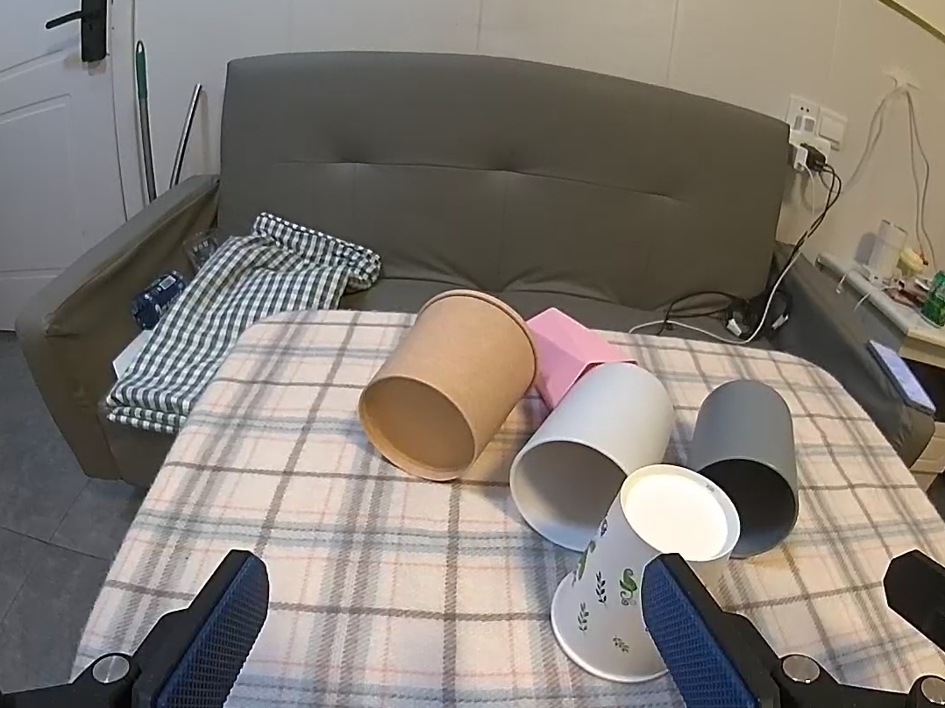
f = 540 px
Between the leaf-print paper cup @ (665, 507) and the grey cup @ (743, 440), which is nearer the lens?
the leaf-print paper cup
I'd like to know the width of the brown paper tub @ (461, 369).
7.0 cm
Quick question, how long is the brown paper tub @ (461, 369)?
11.6 cm
